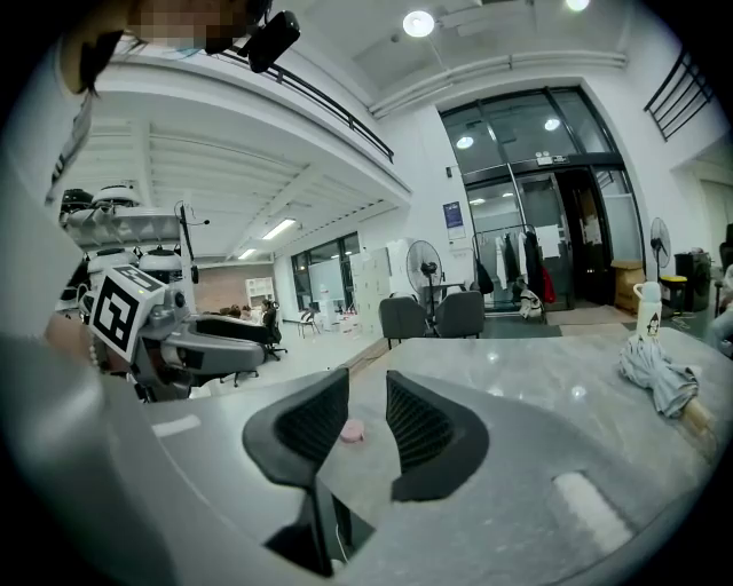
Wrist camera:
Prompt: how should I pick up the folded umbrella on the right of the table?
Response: Grip it gently around the middle of its folded fabric and keep it level, so it doesn't slip or knock over the bottle next to it.

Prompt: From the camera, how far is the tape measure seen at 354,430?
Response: About 0.28m

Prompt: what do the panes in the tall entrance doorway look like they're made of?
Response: They look like glass, set in dark frames.

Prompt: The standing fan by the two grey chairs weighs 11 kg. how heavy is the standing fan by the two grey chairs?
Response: It weighs 11 kg.

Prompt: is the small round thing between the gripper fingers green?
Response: No, the small round thing between the fingers is pink.

